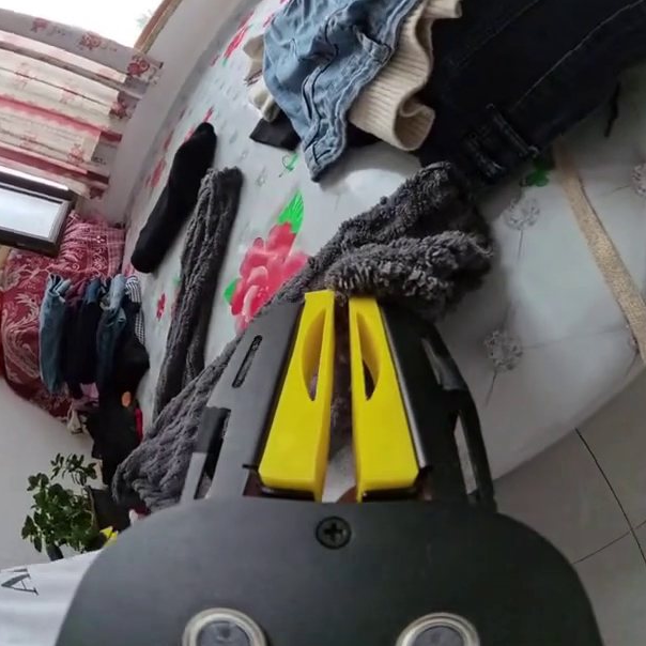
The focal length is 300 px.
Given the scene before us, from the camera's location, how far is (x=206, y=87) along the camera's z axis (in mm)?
1008

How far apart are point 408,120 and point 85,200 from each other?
208.0 centimetres

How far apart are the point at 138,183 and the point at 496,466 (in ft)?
6.806

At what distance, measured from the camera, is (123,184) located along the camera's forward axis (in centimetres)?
150.5

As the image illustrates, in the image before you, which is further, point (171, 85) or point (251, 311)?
point (171, 85)

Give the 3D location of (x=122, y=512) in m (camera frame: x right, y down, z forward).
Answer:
(-0.704, 0.684, 0.810)

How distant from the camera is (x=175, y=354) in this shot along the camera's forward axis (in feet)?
1.867

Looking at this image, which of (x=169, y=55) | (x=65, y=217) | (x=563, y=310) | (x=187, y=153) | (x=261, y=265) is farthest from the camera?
(x=65, y=217)

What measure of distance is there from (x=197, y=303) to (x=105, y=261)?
1.343 m

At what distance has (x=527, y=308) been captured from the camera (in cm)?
20.0

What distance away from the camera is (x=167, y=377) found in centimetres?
58.6

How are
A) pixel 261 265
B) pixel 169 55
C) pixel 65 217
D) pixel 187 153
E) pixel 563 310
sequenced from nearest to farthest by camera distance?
pixel 563 310, pixel 261 265, pixel 187 153, pixel 169 55, pixel 65 217

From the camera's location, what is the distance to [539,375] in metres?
0.189

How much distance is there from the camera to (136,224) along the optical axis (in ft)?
4.519

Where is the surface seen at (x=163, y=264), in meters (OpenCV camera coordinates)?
(-0.518, -0.181, 0.881)

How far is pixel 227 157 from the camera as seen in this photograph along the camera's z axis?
65.6cm

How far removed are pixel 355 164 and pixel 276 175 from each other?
18.6 cm

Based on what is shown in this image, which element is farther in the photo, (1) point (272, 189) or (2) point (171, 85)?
(2) point (171, 85)

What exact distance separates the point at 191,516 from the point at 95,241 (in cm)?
198.9

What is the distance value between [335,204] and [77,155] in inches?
71.70

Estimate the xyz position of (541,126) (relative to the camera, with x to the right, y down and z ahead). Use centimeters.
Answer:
(16.6, -14.4, 15.9)

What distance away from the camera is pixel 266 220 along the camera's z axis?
1.540 feet
